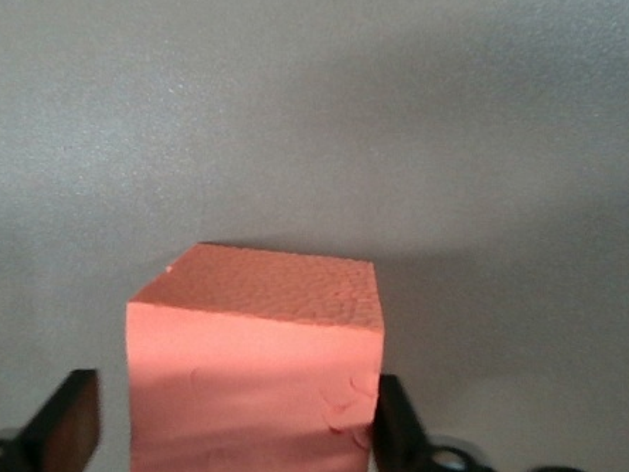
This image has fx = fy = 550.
How far is point 206,237 located from point 12,214? Give it in m.
0.071
Check whether the distance from the camera to point 230,74 is below 0.08 m.
no
Estimate the distance between the camera and point 221,230. Give it in m.
0.183
what is distance between point 230,74 and point 48,299
Give it in m.
0.104
I'm checking: point 599,285 further than 0.26 m from the camera?
no
Estimate depth: point 12,214. Give it in m.
0.186
Please report the distance between the lens and point 206,237. Give it in m.
0.184
How far into the scene is point 485,444, counting from the camera? Give it in m.
0.195
